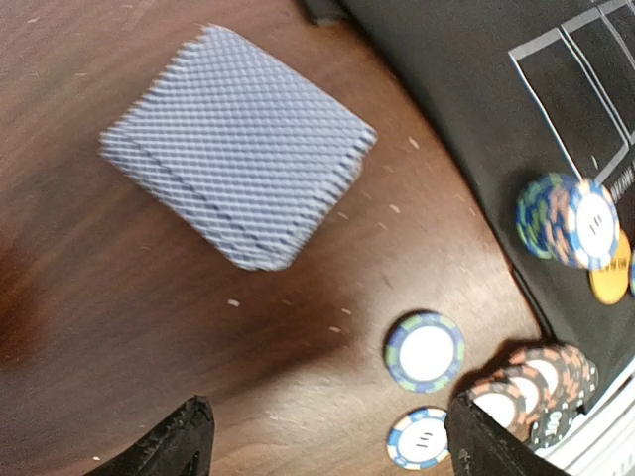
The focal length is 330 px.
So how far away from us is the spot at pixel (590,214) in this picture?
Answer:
11.9 centimetres
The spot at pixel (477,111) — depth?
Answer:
15.1 centimetres
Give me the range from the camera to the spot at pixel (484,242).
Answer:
15.8 centimetres
